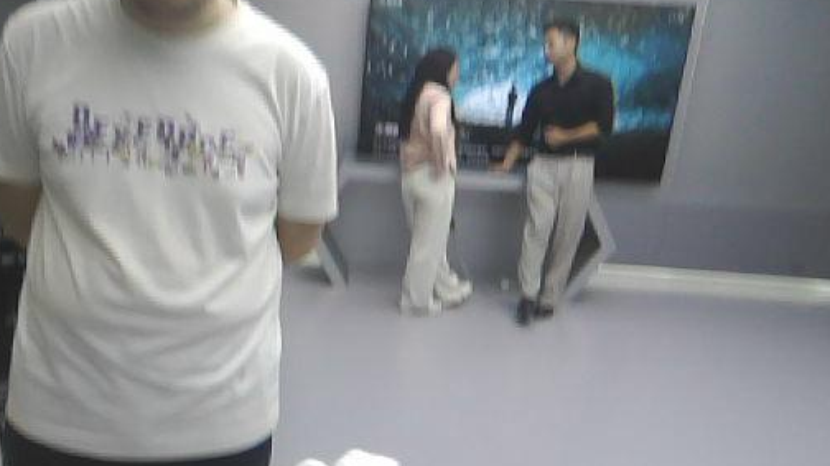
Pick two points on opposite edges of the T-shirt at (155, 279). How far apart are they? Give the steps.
Actual span: about 60.2 cm
Opposite edges: (155, 33), (155, 458)
Apparent span = 458 - 33 = 425 px
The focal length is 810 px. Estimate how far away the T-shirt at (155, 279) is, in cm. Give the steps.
Depth = focal length * actual span / apparent span = 810 * 60.2 / 425 = 114.7 cm
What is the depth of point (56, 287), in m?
1.132
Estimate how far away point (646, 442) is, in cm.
329.7
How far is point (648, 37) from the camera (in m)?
4.916
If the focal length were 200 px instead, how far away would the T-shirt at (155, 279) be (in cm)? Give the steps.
Depth = focal length * actual span / apparent span = 200 * 60.2 / 425 = 28.3 cm
